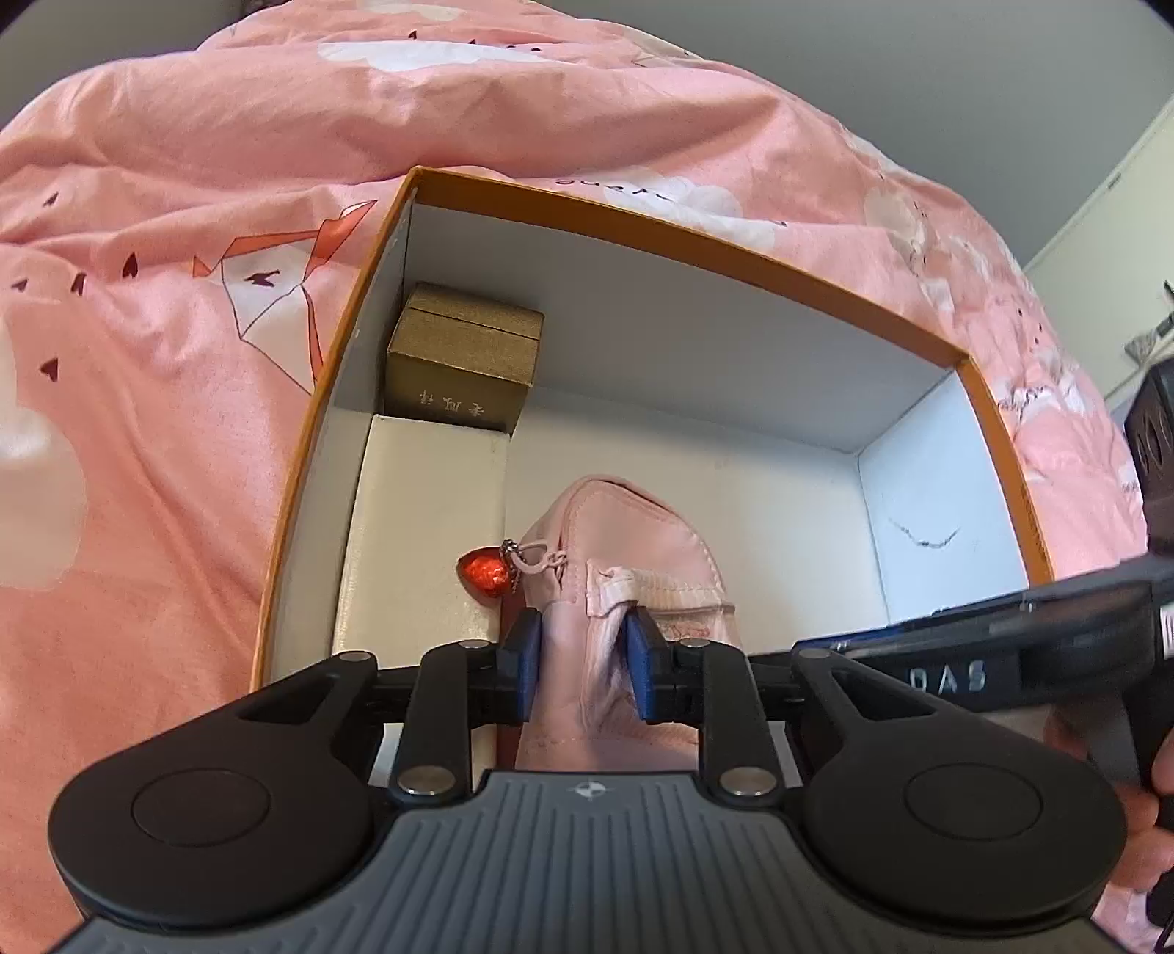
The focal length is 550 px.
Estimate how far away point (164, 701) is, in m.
0.121
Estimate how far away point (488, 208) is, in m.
0.178
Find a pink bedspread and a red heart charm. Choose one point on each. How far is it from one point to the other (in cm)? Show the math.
Pink bedspread: pixel (193, 210), depth ≈ 19.3 cm
Red heart charm: pixel (486, 574), depth ≈ 17.7 cm
Gap across the image ≈ 23.5 cm
Depth gap = 19.3 − 17.7 = 1.6 cm
Total distance = √(gap across the image² + depth gap²) = √(23.5² + 1.6²) = 23.6 cm
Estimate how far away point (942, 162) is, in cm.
142.5
